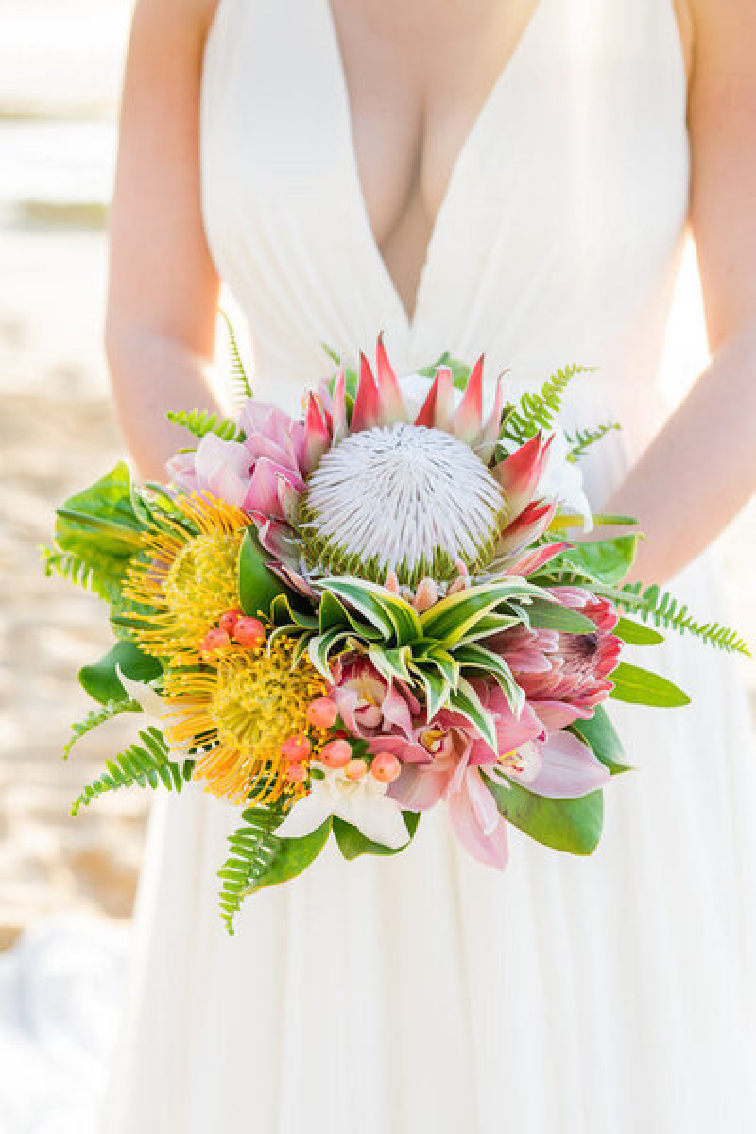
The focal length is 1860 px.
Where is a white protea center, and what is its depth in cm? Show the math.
Location: (401, 505)
Endpoints: (301, 511), (503, 499)
Apparent size = sqrt((503 - 301)**2 + (511 - 499)**2) = 202 px
Physical size ~ 10.9 cm
Distance from the camera = focal length * physical size / apparent size = 1860 * 10.9 / 202 = 100.4 cm
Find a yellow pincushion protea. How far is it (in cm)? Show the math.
Location: (186, 577)
Endpoints: (157, 656), (214, 498)
Apparent size = sqrt((214 - 157)**2 + (656 - 498)**2) = 168 px
Physical size ~ 9.3 cm
Distance from the camera = focal length * physical size / apparent size = 1860 * 9.3 / 168 = 103.0 cm
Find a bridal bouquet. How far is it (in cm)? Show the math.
Location: (369, 618)
Endpoints: (51, 567), (743, 647)
Apparent size = sqrt((743 - 51)**2 + (647 - 567)**2) = 697 px
Physical size ~ 37.7 cm
Distance from the camera = focal length * physical size / apparent size = 1860 * 37.7 / 697 = 100.6 cm
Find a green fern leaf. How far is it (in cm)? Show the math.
Location: (677, 617)
Endpoints: (620, 590), (749, 651)
Apparent size = sqrt((749 - 620)**2 + (651 - 590)**2) = 143 px
Physical size ~ 8.2 cm
Distance from the camera = focal length * physical size / apparent size = 1860 * 8.2 / 143 = 106.7 cm
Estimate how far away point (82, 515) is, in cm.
111.5
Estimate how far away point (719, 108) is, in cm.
130.5
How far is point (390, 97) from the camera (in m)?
1.403
